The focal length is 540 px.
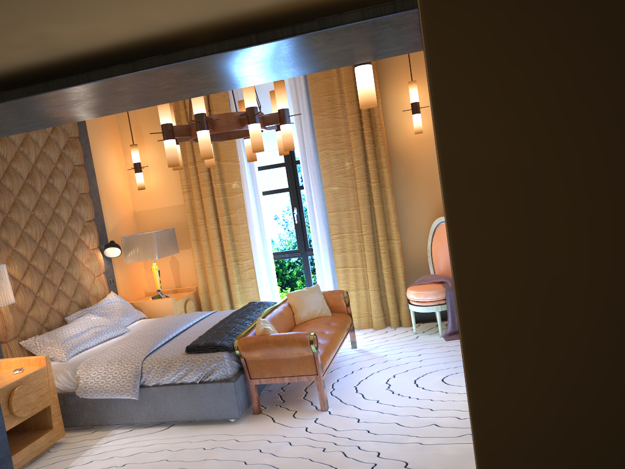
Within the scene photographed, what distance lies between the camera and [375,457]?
3.20 metres

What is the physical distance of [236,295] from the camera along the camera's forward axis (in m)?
6.27

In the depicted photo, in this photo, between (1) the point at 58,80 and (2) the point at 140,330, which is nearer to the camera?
(1) the point at 58,80

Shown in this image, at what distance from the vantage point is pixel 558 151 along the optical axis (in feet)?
3.61

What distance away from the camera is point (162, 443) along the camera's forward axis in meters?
3.85

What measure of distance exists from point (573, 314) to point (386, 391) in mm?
3188

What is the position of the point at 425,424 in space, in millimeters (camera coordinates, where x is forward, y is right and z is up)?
(3522, 733, -1163)

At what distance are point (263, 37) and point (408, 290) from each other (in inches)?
160

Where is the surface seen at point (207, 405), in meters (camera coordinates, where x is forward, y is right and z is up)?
(4.01, -0.78, -1.18)

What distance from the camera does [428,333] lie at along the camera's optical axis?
18.1 feet

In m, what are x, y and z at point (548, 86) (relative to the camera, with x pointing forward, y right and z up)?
(1.09, 0.47, 0.32)

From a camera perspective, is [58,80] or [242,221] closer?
[58,80]

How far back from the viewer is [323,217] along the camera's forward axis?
236 inches

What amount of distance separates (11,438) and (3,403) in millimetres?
500

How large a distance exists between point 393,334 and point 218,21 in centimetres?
439

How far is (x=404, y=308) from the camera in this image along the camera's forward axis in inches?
230

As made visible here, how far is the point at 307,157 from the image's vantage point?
5937 millimetres

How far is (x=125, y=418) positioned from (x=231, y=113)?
2458mm

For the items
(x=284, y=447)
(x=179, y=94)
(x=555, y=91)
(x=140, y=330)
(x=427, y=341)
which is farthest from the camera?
(x=427, y=341)

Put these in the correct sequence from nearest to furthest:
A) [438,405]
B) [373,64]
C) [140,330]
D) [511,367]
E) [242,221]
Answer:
[511,367] < [438,405] < [140,330] < [373,64] < [242,221]

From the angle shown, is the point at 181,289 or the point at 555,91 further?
the point at 181,289

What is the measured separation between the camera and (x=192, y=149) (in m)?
6.21

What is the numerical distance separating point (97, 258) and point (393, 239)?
10.3 ft
